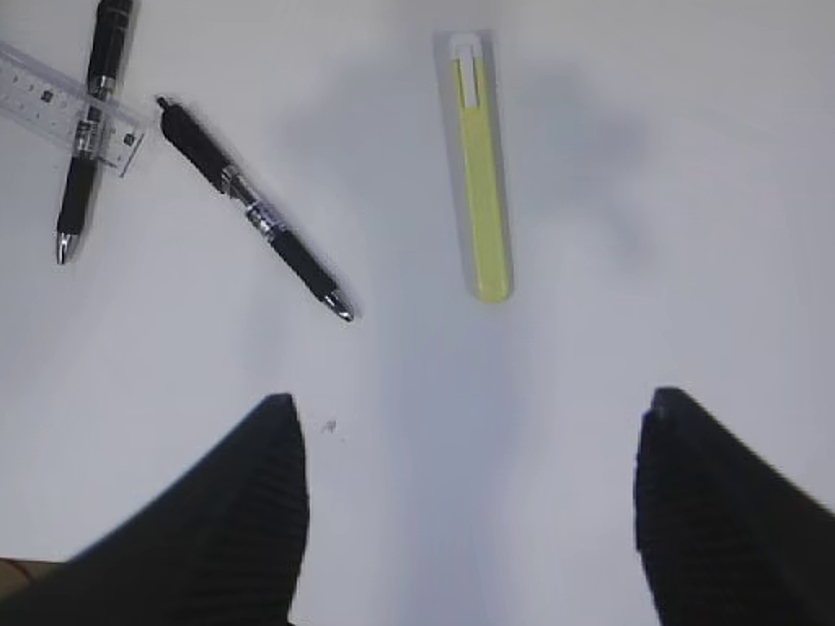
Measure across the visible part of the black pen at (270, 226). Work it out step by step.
True span ≈ 14.1 cm
Endpoints: (162, 108), (352, 316)
Span in pixels = sqrt((352 - 162)^2 + (316 - 108)^2) = 282 px
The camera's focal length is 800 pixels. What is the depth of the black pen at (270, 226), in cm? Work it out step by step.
Distance from the camera = focal length * true span / span in pixels = 800 * 14.1 / 282 = 40.0 cm
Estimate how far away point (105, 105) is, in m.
0.40
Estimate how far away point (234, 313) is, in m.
0.40
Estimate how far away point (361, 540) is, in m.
0.38
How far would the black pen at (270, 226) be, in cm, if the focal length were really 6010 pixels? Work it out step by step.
Distance from the camera = focal length * true span / span in pixels = 6010 * 14.1 / 282 = 300.5 cm
